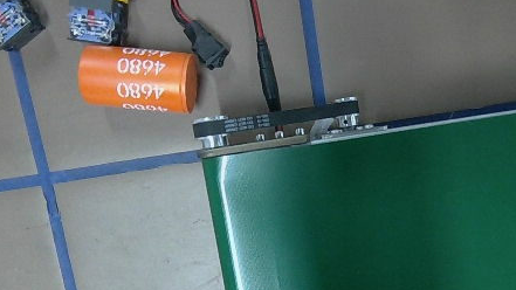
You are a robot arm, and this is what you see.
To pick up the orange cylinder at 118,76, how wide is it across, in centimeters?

Approximately 4.5 cm

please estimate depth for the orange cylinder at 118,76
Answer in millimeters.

Approximately 400 mm

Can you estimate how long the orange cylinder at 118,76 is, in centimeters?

Approximately 8.6 cm

